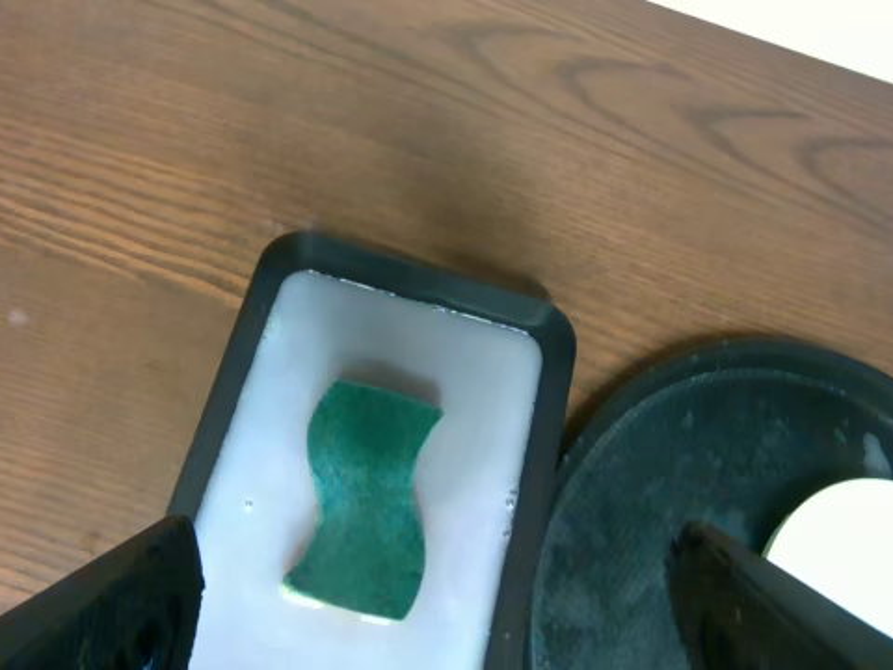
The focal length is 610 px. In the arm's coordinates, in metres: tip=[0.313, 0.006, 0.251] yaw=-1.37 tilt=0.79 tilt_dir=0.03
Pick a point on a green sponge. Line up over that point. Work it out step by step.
Green sponge: pixel (359, 570)
Where the gripper would land: (353, 540)
Offset right in the picture ≈ 0.004 m
Offset up in the picture ≈ -0.014 m
Picture right, in the arm's axes = (cos(yaw), sin(yaw)) = (cos(-1.37), sin(-1.37)) = (0.199, -0.980)
Picture up, in the arm's axes = (-sin(yaw), cos(yaw)) = (0.980, 0.199)
Move = offset right × picture right + offset up × picture up = 0.004 × (0.199, -0.980) + (-0.014) × (0.980, 0.199) = (-0.013, -0.007) m
Goal = tip + move = (0.313, 0.006) + (-0.013, -0.007) = (0.300, -0.001) m
Length of the move = √((-0.013)² + (-0.007)²) = 0.015 m
Lined up before moving (within 0.02 m)? 0.015 < 0.02, so yes
